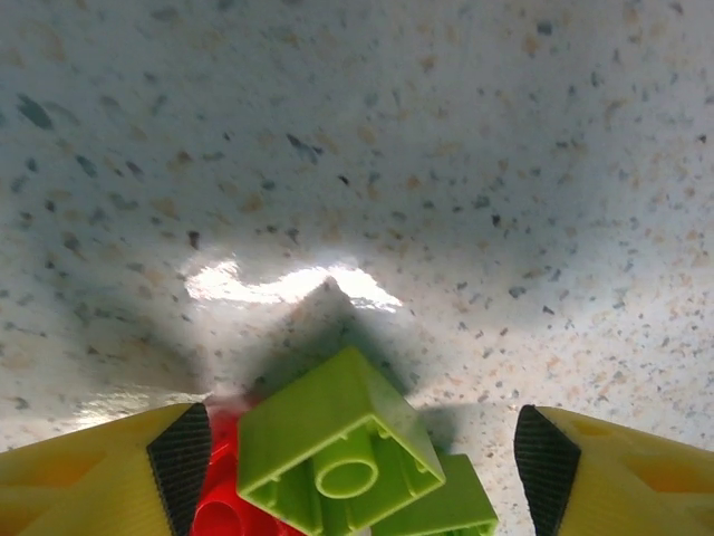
If this photo were flipped vertically, which side of the red brick at (x=223, y=505) would the upturned green brick at (x=335, y=447) appear on, right or left?
right

If I tell you to grab whichever is farther right in the image, which do you take, the red brick at (x=223, y=505) or the upturned green brick at (x=335, y=447)?
the upturned green brick

